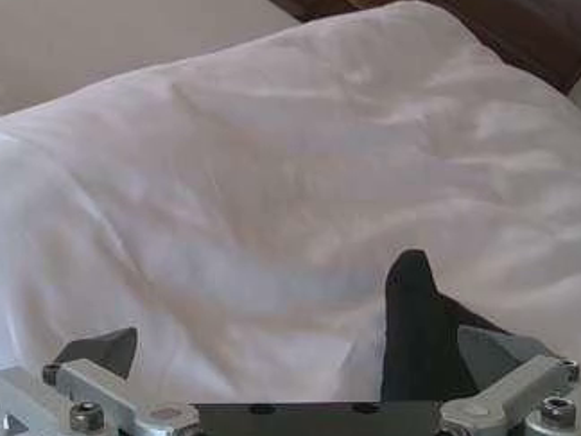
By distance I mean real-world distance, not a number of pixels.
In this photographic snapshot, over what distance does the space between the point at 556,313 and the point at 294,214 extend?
10.67 inches

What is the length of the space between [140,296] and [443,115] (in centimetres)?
67.9

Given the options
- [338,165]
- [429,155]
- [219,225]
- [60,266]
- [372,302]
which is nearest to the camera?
[60,266]

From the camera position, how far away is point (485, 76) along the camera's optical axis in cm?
126.4

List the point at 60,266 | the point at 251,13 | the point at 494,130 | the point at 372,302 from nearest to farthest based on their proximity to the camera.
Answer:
the point at 60,266 → the point at 372,302 → the point at 494,130 → the point at 251,13

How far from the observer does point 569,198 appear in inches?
36.96

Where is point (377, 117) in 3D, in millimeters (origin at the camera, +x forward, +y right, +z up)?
(762, 93, 109)

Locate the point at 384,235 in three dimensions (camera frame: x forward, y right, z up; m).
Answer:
(0.582, 0.076, -0.014)

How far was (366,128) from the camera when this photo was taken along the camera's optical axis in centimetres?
71.1

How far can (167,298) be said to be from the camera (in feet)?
1.211

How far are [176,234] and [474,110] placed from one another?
0.775 meters

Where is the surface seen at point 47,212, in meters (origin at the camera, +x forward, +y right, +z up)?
(0.334, -0.116, 0.003)

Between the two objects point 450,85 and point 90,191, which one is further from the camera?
point 450,85

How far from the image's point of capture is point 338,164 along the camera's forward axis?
0.628 m

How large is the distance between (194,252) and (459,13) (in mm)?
2856

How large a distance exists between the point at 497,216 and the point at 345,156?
0.678 ft

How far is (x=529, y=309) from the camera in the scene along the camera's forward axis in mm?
615

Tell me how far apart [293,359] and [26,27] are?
709 millimetres

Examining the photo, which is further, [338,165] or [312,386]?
[338,165]

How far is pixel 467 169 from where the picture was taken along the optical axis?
821 mm

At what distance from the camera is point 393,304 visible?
460 millimetres

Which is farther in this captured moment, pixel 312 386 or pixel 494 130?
pixel 494 130

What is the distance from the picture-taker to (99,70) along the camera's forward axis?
939 mm
